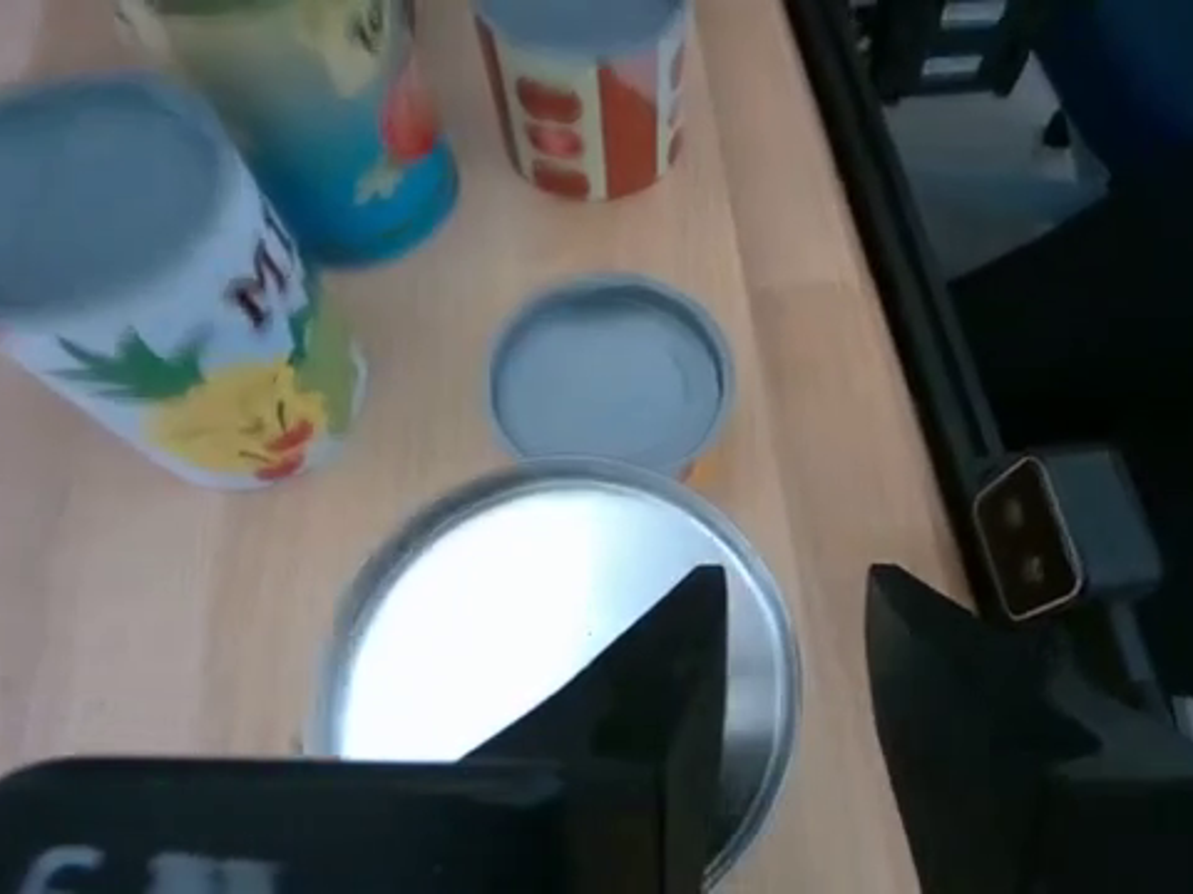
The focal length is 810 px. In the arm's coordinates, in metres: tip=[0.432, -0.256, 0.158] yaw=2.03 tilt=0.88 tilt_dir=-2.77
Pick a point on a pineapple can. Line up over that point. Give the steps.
Pineapple can: pixel (132, 284)
Going straight down, the gripper lands at: (779, 620)
Gap right in the image ~ -0.119 m
Gap up in the image ~ 0.064 m
Image right, in the arm's axes = (cos(yaw), sin(yaw)) = (cos(2.03), sin(2.03)) = (-0.443, 0.896)
Image up, in the arm's axes = (-sin(yaw), cos(yaw)) = (-0.896, -0.443)
Move = gap right * image right + gap up * image up = -0.119 * (-0.443, 0.896) + 0.064 * (-0.896, -0.443) = (-0.005, -0.135) m
Goal = tip + move = (0.432, -0.256) + (-0.005, -0.135) = (0.427, -0.391) m
Length of the move = sqrt((-0.005)**2 + (-0.135)**2) = 0.135 m
Lined up to begin with (within 0.02 m)? 0.135 >= 0.02, so no
